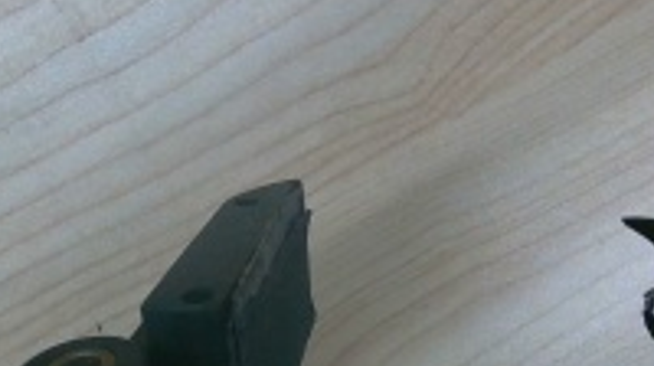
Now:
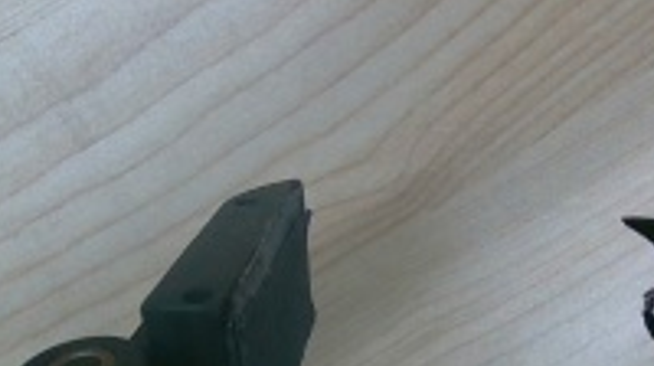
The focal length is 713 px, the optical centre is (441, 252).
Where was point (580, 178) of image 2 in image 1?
[614, 90]
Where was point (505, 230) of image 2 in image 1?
[531, 144]
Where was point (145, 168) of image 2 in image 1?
[146, 63]
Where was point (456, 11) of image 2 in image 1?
out of view
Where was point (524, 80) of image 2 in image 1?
out of view
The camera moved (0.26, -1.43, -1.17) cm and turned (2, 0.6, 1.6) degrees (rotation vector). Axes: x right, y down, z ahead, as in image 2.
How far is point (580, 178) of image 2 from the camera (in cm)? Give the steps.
Same point in image 1: (614, 90)
Lens distortion: small
Without the rotation = (614, 90) rotated by (-2, -0.6, -1.6) degrees = (601, 112)
Parallax in y = 112 - 178 = -66 px
Pixels from centre = 112 - 252 = -140 px
Depth = (focal length * move down - pixels from centre * move ahead) / parallax = (713 * (-1.43) - (-140) * (-1.17)) / (-66) = (-1019.59 - 163.8) / (-66) = -1183.39 / (-66) = 17.9 cm
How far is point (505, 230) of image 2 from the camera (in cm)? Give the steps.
Same point in image 1: (531, 144)
Lens distortion: small
Without the rotation = (531, 144) rotated by (-2, -0.6, -1.6) degrees = (520, 167)
Parallax in y = 167 - 230 = -63 px
Pixels from centre = 167 - 252 = -85 px
Depth = (focal length * move down - pixels from centre * move ahead) / parallax = (713 * (-1.43) - (-85) * (-1.17)) / (-63) = (-1019.59 - 99.45) / (-63) = -1119.04 / (-63) = 17.8 cm
